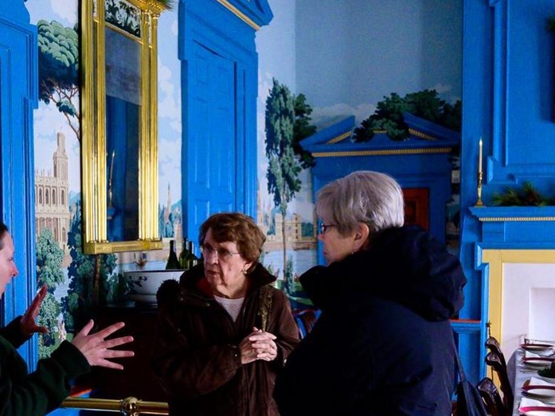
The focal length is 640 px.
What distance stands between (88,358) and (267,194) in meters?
4.19

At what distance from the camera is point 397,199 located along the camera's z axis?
162cm

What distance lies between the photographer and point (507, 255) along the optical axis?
5549 millimetres

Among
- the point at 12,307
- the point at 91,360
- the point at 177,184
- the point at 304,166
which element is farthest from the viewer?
the point at 304,166

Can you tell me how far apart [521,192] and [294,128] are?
241 cm

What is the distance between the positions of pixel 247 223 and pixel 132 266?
1.75 meters

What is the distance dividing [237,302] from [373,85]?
470 cm

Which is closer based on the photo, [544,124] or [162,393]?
[162,393]

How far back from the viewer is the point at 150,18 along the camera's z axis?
13.1 feet

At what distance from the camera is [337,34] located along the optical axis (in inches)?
264

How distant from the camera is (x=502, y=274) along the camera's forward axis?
5575mm

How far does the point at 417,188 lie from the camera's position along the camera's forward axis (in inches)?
251

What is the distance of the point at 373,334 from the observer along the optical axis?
143 centimetres

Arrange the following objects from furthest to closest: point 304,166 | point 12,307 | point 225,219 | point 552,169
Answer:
point 304,166
point 552,169
point 12,307
point 225,219

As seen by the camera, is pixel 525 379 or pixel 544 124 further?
pixel 544 124

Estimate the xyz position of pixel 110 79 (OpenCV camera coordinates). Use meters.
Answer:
(-0.89, -0.70, 3.63)

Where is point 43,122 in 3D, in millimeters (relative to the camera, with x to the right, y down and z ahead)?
(-1089, -399, 3196)

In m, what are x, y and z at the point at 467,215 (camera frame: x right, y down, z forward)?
(1.72, 0.07, 5.64)

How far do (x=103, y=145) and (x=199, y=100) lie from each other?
4.16 feet

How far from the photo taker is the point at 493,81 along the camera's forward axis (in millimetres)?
5599

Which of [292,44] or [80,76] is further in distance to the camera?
[292,44]

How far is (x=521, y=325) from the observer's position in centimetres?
552

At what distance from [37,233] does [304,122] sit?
4.01 m
